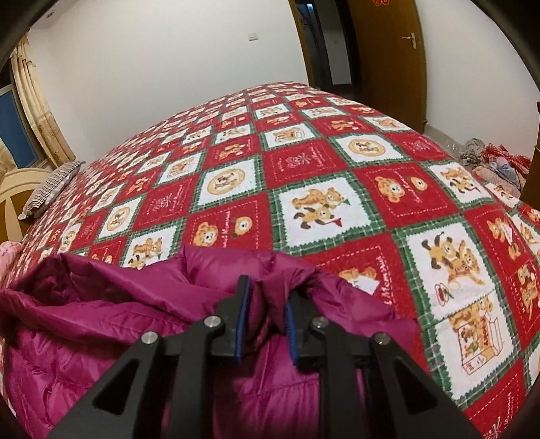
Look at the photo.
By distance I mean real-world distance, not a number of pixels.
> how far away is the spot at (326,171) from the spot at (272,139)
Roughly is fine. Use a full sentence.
A straight line from the spot at (272,139) to the spot at (326,171) would be 129 mm long.
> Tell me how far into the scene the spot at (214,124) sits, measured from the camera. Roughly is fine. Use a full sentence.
The scene depth at the spot at (214,124) is 464 mm.
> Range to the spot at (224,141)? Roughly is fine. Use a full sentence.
The spot at (224,141) sits 340 mm from the camera.
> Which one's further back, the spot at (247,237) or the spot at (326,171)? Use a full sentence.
Ranking the spot at (247,237) and the spot at (326,171) by depth, the farther comes out as the spot at (326,171).
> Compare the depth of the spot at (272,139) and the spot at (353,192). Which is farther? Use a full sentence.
In terms of distance to the camera, between the spot at (272,139) and the spot at (353,192) the larger belongs to the spot at (272,139).
